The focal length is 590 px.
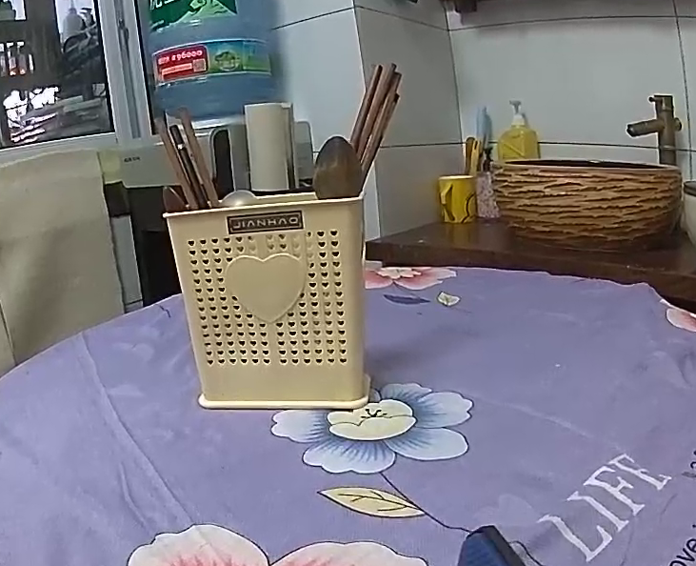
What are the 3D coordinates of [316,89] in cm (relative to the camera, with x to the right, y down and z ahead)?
(-5.4, -42.2, 123.0)

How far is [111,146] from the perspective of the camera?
4.098 ft

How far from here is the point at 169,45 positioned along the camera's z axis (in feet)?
3.628

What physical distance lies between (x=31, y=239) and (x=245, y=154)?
0.485 meters

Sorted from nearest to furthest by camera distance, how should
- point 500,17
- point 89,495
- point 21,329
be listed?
1. point 89,495
2. point 21,329
3. point 500,17

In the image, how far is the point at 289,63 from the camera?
125.1 cm

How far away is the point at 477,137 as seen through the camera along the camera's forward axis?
1.403 m

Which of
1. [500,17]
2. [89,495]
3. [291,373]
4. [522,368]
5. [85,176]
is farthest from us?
[500,17]

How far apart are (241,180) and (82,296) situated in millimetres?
455

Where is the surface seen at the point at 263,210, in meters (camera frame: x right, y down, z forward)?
(-0.057, -0.050, 0.399)

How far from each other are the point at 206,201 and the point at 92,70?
1.052 m

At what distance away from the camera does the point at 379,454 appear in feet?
1.208

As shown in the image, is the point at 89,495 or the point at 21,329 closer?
the point at 89,495

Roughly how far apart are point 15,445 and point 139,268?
0.952m

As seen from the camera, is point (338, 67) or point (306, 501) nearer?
point (306, 501)

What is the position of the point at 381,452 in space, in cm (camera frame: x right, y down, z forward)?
(2.4, 10.8, 37.1)

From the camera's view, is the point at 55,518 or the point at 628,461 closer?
the point at 55,518

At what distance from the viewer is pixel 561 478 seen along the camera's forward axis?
1.035 ft

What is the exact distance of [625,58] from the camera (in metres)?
1.174

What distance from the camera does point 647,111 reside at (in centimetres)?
117.3

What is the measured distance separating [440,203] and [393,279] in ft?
2.090

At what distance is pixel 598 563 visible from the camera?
0.799 ft

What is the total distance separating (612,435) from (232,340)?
283 millimetres
